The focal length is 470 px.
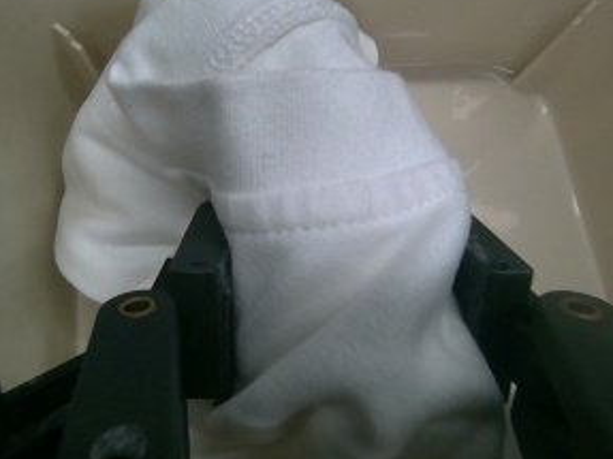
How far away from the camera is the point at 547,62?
0.548 feet

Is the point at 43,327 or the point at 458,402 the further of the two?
the point at 43,327

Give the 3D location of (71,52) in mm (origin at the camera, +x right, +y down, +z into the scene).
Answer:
(-69, -52, 132)

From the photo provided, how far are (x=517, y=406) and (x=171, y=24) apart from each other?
91 mm

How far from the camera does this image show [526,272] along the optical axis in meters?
0.078

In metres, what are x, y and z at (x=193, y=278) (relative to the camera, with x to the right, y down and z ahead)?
(-0.019, 0.008, 0.076)

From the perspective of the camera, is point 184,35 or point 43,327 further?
point 43,327

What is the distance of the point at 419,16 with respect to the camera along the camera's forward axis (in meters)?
0.153

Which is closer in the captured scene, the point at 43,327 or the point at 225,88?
the point at 225,88

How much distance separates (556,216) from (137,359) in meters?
0.158

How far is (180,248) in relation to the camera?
83 mm

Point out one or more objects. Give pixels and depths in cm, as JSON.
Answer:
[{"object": "white cloth", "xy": [297, 246], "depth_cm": 7.8}]

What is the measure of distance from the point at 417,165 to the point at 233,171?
0.032 meters

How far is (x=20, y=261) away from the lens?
0.121 meters

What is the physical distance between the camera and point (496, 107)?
17.9cm

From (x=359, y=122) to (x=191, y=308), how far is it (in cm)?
4.3

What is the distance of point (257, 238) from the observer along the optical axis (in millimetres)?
80

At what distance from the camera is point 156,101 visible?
91mm
